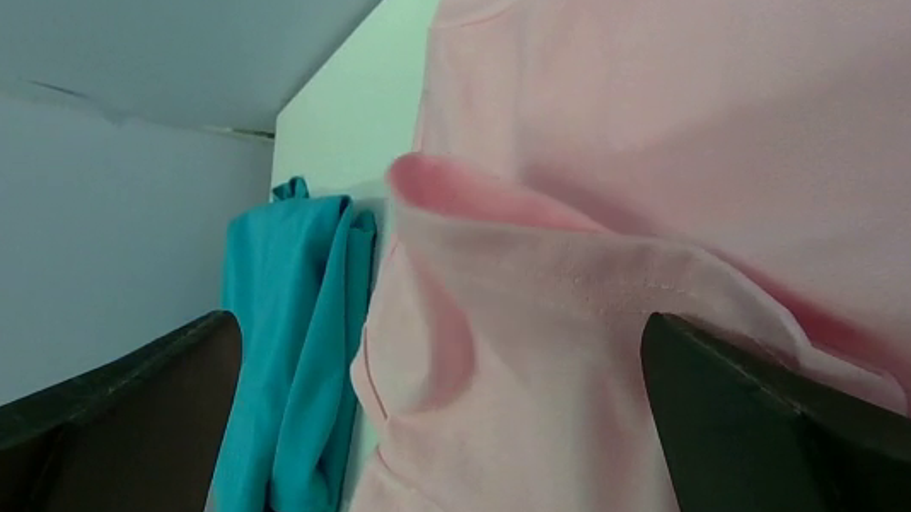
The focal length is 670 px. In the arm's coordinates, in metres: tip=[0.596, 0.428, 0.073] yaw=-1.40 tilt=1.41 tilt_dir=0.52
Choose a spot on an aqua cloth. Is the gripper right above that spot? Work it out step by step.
Aqua cloth: pixel (299, 251)
Where the gripper would land: (575, 330)
Offset right in the image ≈ -0.193 m
Offset up in the image ≈ 0.069 m
Image right, in the arm's axes = (cos(yaw), sin(yaw)) = (cos(-1.40), sin(-1.40)) = (0.170, -0.985)
Image up, in the arm's axes = (-sin(yaw), cos(yaw)) = (0.985, 0.170)
Move = offset right * image right + offset up * image up = -0.193 * (0.170, -0.985) + 0.069 * (0.985, 0.170) = (0.035, 0.202) m
New position = tip + move = (0.596, 0.428) + (0.035, 0.202) = (0.631, 0.630) m
Distance to move = sqrt(0.035^2 + 0.202^2) = 0.205 m
Lined up (within 0.02 m)? 0.205 >= 0.02, so no
